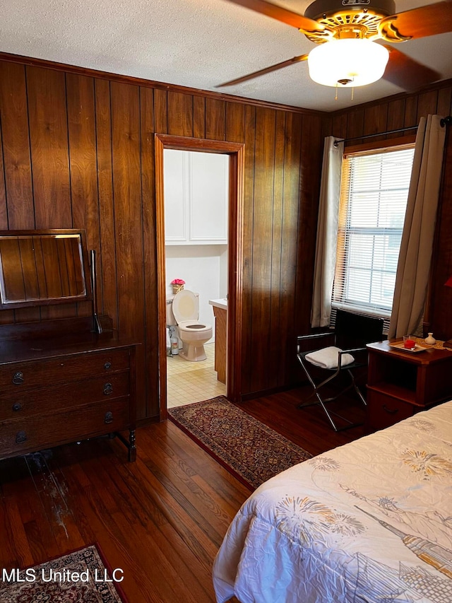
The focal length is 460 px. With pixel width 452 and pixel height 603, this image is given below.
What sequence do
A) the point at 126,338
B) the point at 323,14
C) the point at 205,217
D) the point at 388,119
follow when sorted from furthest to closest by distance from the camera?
the point at 205,217
the point at 388,119
the point at 126,338
the point at 323,14

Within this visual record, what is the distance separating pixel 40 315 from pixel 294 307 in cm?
221

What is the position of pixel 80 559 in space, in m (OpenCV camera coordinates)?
(-0.68, 1.20, 2.12)

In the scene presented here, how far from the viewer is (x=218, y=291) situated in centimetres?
598

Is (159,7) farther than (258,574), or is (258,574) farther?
(159,7)

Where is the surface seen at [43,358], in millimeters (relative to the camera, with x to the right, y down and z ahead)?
(-1016, 315, 2539)

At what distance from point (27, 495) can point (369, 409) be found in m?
2.27

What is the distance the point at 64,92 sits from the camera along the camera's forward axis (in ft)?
9.43

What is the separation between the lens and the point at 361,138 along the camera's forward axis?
3.76 meters

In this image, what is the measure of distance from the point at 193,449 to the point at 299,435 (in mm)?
790

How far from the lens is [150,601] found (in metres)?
1.90

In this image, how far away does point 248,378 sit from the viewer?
4020 mm

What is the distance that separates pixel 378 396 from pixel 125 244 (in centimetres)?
207

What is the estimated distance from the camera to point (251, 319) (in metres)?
3.95

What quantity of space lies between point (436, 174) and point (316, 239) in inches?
48.8

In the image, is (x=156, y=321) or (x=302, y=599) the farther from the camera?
(x=156, y=321)

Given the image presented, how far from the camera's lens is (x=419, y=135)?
124 inches

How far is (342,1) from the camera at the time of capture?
4.97 ft

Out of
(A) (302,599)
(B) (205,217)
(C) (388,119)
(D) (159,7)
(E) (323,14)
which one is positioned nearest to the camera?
(A) (302,599)

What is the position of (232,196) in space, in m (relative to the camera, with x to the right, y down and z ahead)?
(0.05, -0.85, 3.71)

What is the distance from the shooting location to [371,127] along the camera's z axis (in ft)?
12.1

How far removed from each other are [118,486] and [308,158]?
3.04m

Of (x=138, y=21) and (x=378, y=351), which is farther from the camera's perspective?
(x=378, y=351)
